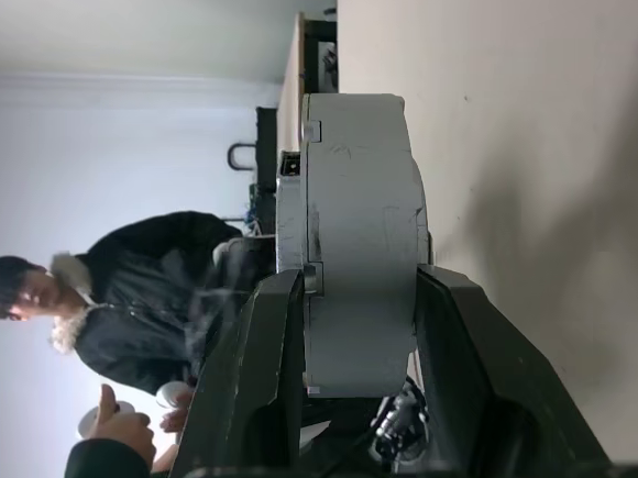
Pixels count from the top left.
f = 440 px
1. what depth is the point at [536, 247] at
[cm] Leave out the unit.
18.2
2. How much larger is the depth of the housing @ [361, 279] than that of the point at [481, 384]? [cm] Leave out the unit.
3.2
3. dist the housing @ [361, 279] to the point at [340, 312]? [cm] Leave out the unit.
0.9
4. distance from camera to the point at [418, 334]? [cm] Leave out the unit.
9.5
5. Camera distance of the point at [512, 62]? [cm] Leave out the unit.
19.9
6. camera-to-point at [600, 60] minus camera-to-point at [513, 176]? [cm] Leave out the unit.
-4.8
